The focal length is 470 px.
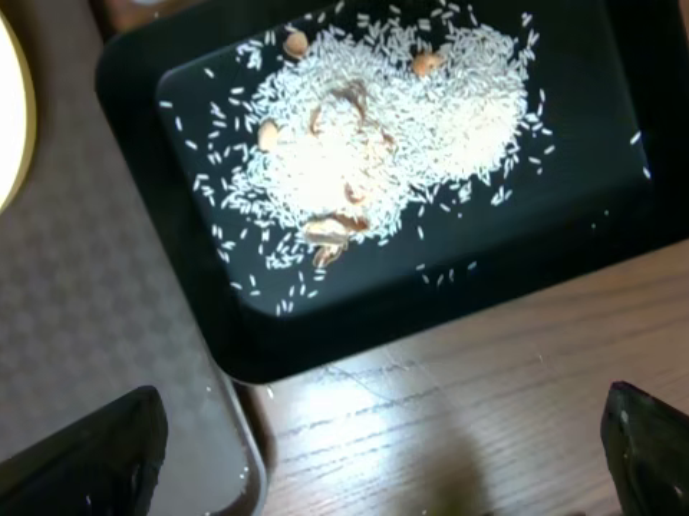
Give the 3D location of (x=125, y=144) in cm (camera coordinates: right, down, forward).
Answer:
(-10.8, -5.7, 23.8)

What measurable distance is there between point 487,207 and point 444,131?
4.9 cm

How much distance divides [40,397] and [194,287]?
0.452ft

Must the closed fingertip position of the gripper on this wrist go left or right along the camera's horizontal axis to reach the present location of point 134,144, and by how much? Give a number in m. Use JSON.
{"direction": "left", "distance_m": 0.113}

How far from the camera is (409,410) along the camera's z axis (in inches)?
11.38

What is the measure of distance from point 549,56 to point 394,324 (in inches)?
6.65

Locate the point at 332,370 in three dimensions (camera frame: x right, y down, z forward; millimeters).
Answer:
(-7, 69, 288)

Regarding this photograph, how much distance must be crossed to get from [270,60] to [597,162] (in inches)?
7.49

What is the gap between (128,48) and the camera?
0.755 feet

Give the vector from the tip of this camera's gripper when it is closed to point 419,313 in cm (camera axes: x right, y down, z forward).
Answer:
(3.7, -0.3, 16.5)

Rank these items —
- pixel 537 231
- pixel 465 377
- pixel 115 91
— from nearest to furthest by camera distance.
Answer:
1. pixel 115 91
2. pixel 537 231
3. pixel 465 377

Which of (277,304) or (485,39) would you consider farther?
(277,304)

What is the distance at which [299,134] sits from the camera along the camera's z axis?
259mm

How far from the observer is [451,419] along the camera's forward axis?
288 millimetres

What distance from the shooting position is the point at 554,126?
0.820 feet

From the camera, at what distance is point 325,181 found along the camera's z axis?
0.860 feet

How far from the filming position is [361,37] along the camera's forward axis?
0.818ft

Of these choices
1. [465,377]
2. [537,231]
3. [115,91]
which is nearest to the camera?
[115,91]

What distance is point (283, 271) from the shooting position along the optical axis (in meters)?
0.28

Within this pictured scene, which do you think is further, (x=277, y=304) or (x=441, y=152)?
(x=277, y=304)

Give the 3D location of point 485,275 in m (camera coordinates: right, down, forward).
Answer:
(0.082, 0.010, 0.264)

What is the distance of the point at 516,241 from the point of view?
0.26 meters

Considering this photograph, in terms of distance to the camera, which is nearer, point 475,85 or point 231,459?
point 475,85

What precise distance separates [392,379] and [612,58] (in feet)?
0.73

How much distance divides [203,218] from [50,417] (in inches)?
6.44

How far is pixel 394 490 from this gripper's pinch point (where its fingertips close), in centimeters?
23.7

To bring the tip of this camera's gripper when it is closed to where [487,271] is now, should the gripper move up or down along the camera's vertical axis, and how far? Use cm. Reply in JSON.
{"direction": "up", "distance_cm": 2.7}
